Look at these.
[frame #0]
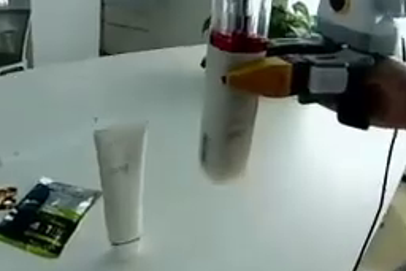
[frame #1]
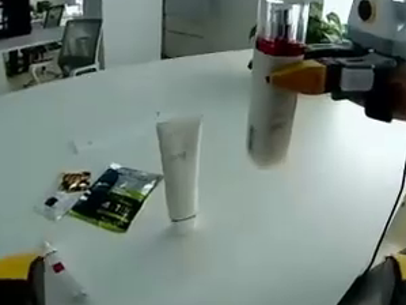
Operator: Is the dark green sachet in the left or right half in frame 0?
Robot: left
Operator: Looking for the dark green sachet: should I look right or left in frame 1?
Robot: left
